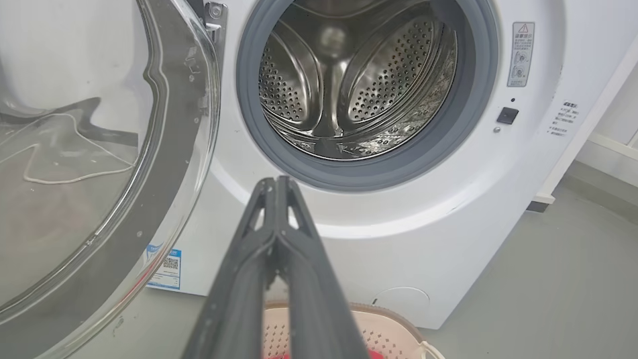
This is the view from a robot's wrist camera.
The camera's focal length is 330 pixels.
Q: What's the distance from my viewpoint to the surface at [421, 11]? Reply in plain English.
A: Somewhere near 74.3 cm.
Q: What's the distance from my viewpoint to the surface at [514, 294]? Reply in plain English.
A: Somewhere near 91.4 cm.
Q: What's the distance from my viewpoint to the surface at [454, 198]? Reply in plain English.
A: Somewhere near 54.6 cm.
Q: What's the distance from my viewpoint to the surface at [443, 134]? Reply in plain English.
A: Somewhere near 50.2 cm.
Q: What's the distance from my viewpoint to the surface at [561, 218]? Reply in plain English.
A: Somewhere near 133.3 cm.
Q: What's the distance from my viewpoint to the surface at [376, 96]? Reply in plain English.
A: Somewhere near 85.0 cm.
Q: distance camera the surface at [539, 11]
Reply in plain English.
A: About 40.7 cm.
